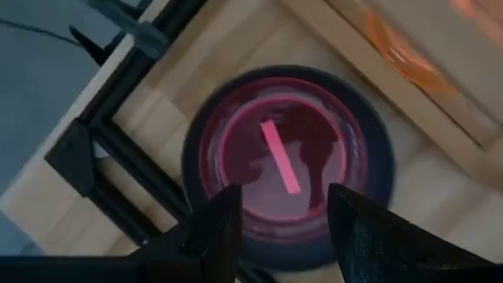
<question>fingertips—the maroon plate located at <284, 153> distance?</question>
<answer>19.7 cm</answer>
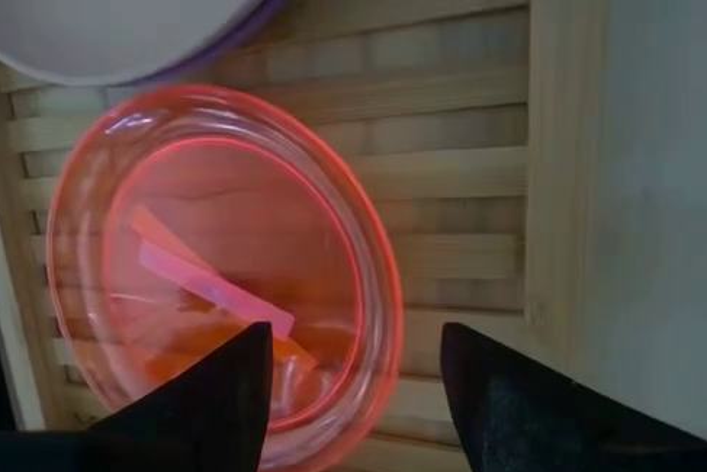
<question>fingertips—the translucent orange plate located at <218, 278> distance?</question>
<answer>9.2 cm</answer>
